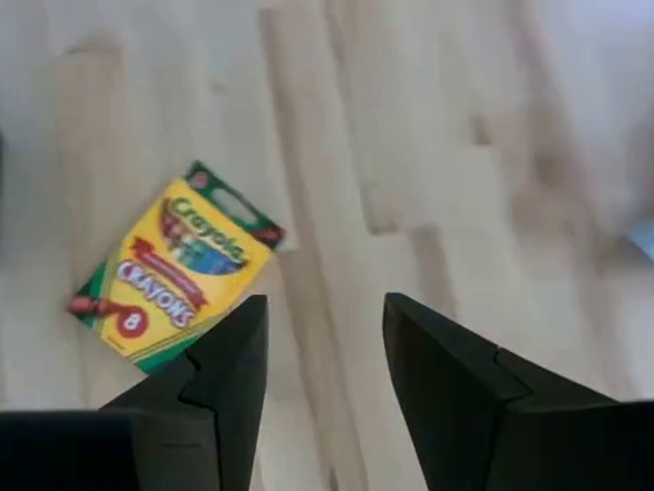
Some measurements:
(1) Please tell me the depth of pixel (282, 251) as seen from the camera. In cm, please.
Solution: approximately 26.6 cm
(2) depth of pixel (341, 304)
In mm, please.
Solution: approximately 268 mm
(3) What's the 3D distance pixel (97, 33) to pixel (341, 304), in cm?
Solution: approximately 22.5 cm
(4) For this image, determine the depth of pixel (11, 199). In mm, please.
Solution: approximately 247 mm
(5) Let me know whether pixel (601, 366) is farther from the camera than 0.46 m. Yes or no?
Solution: no
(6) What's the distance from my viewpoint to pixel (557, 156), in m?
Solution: approximately 0.297 m
